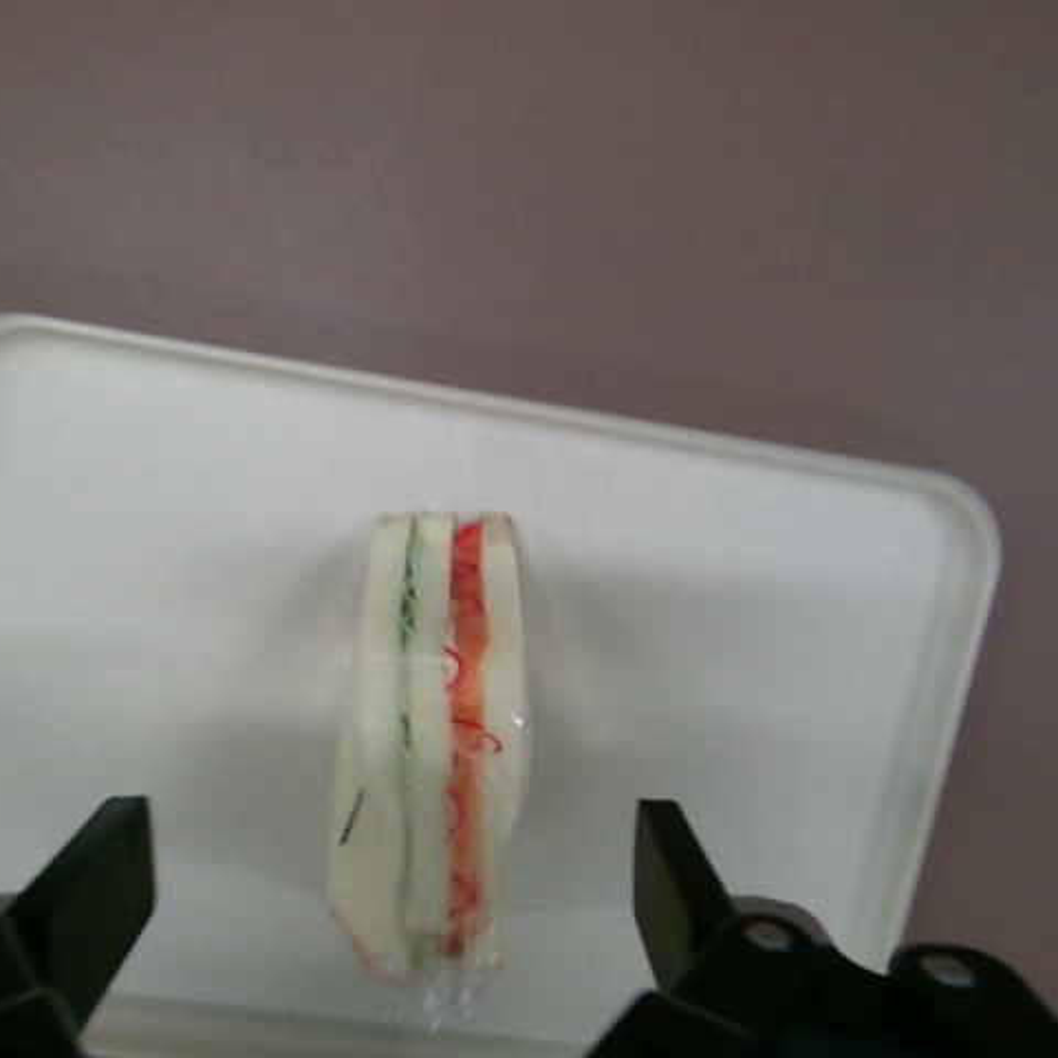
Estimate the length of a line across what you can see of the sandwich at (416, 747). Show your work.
Actual span ≈ 5.5 cm
Edge pixels: (337, 739), (528, 760)
Span in the image = √((528 - 337)² + (760 - 739)²) = 192 px
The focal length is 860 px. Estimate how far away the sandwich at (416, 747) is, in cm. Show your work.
Depth = focal length × actual span / span in the image = 860 × 5.5 / 192 = 24.6 cm
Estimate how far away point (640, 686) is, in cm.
32.0
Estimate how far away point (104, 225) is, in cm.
28.4
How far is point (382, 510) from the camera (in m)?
0.303
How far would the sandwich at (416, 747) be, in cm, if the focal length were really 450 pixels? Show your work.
Depth = focal length × actual span / span in the image = 450 × 5.5 / 192 = 12.9 cm
